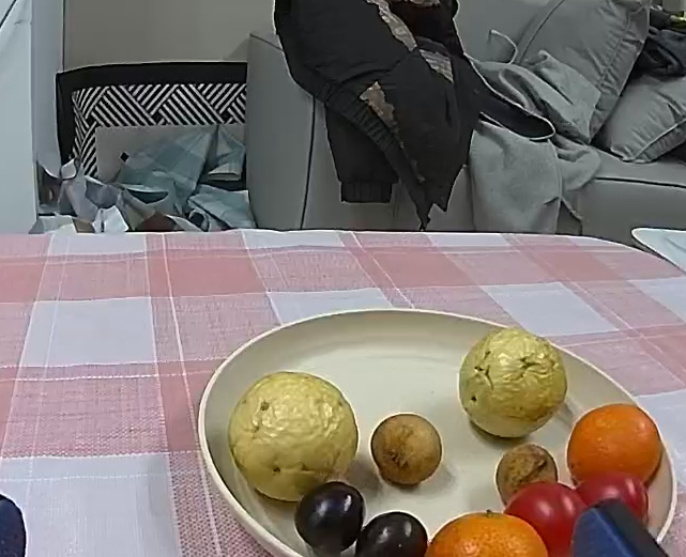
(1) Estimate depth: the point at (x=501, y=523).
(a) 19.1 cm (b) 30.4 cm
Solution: a
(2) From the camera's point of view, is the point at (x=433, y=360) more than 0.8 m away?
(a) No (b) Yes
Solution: a
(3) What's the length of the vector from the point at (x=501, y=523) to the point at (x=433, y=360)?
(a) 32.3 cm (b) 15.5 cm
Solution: b
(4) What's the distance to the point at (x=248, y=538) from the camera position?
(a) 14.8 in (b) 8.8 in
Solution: b
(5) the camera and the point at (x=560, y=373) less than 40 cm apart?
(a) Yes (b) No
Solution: a
